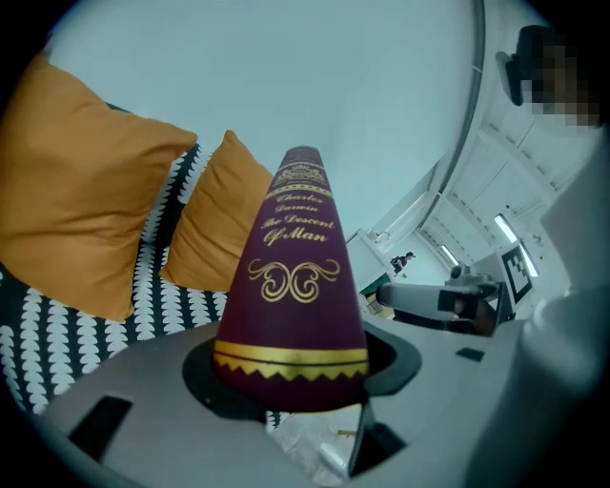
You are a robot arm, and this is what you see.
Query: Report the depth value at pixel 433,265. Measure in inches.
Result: 165.0 inches or so.
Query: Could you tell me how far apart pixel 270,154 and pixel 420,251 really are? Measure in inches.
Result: Roughly 243.7 inches.
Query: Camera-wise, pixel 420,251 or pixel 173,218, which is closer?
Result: That would be pixel 173,218.
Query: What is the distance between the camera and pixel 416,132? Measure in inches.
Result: Roughly 27.6 inches from the viewpoint.
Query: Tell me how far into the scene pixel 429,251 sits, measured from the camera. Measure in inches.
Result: Its depth is about 170.8 inches.
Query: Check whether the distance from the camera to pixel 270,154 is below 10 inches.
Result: no
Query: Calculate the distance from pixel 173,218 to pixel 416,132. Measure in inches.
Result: About 56.4 inches, straight-line.
